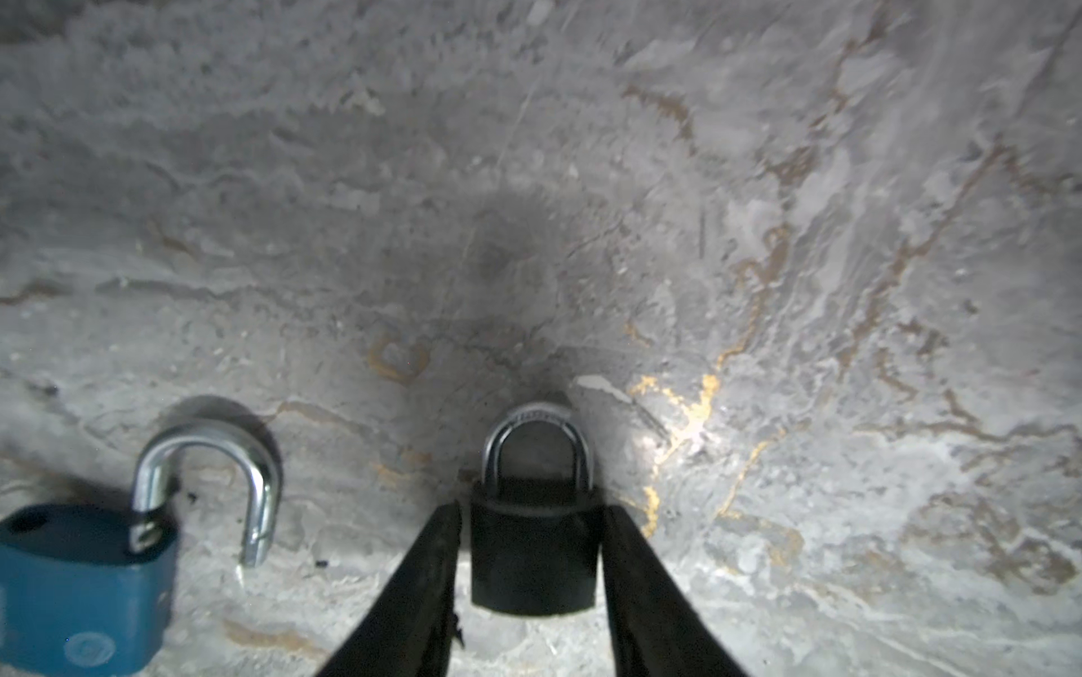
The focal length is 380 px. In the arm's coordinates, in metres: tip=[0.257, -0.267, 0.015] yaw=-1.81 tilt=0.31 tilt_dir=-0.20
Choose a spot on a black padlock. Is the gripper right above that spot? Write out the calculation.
Black padlock: at (534, 550)
Where the gripper would land: (528, 535)
Gap right in the picture ≈ 0.001 m
Gap up in the picture ≈ 0.002 m
Picture right, in the arm's axes = (cos(yaw), sin(yaw)) = (cos(-1.81), sin(-1.81)) = (-0.237, -0.972)
Picture up, in the arm's axes = (-sin(yaw), cos(yaw)) = (0.972, -0.237)
Move = gap right * picture right + gap up * picture up = 0.001 * (-0.237, -0.972) + 0.002 * (0.972, -0.237) = (0.002, -0.001) m
Goal = tip + move = (0.257, -0.267) + (0.002, -0.001) = (0.259, -0.268) m
Distance to move = sqrt(0.002^2 + (-0.001)^2) = 0.002 m
Lined up (within 0.02 m)? 0.002 < 0.02, so yes
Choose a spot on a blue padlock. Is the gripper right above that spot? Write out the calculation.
Blue padlock: at (82, 585)
Where the gripper would land: (528, 535)
Gap right in the picture ≈ -0.108 m
Gap up in the picture ≈ -0.010 m
Picture right, in the arm's axes = (cos(yaw), sin(yaw)) = (cos(-1.81), sin(-1.81)) = (-0.237, -0.972)
Picture up, in the arm's axes = (-sin(yaw), cos(yaw)) = (0.972, -0.237)
Move = gap right * picture right + gap up * picture up = -0.108 * (-0.237, -0.972) + (-0.010) * (0.972, -0.237) = (0.016, 0.107) m
Goal = tip + move = (0.257, -0.267) + (0.016, 0.107) = (0.273, -0.160) m
Distance to move = sqrt(0.016^2 + 0.107^2) = 0.108 m
Lined up (within 0.02 m)? 0.108 >= 0.02, so no
